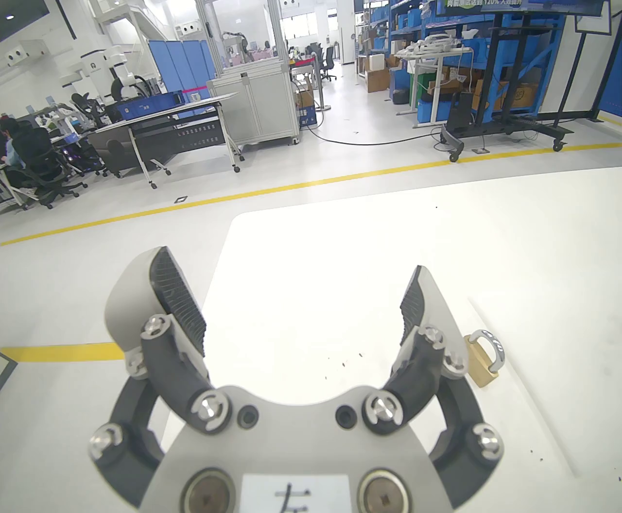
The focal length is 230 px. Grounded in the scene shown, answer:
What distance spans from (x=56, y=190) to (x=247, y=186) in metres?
2.71

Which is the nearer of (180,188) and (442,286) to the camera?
(442,286)

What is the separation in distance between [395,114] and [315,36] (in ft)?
12.12

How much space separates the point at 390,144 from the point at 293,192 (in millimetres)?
1230

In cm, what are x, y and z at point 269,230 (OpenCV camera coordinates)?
(-6.4, -5.2, 46.3)

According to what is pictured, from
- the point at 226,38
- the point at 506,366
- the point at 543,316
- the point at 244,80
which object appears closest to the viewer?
the point at 506,366

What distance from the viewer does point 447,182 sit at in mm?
1739

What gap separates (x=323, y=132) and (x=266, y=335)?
3.26 m

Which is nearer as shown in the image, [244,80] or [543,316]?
[543,316]

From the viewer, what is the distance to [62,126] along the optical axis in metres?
2.88

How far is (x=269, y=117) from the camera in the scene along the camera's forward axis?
279.8 centimetres

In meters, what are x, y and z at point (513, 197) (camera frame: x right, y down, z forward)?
(0.399, -0.112, 0.417)

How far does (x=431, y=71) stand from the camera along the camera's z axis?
7.972 feet

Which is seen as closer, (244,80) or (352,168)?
(352,168)

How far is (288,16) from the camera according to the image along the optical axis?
466.3 cm

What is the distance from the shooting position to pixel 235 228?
488 millimetres

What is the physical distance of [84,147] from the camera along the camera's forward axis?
2.99m

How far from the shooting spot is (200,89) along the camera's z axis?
11.570 ft

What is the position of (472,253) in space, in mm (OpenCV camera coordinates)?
(259, -4, 345)

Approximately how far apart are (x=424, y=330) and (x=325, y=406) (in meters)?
0.05

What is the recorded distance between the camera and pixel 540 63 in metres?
1.87

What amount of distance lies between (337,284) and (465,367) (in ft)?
0.88

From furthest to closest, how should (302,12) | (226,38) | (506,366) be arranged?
(302,12) → (226,38) → (506,366)
